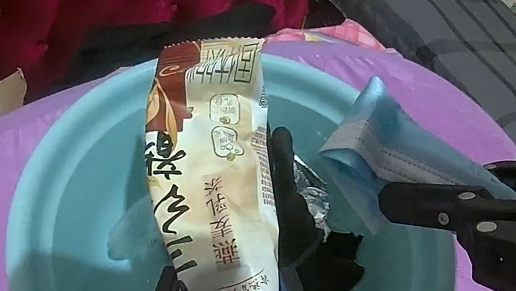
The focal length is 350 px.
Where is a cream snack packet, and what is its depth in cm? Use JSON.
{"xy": [215, 192], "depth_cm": 12.3}
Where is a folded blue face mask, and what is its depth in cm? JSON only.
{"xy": [368, 141], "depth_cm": 15.4}
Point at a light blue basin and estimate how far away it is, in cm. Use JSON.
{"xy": [51, 192], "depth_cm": 19.8}
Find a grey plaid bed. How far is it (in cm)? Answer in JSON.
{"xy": [487, 45], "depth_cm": 95.3}
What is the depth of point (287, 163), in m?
0.245
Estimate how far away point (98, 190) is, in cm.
23.7
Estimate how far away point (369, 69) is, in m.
0.398
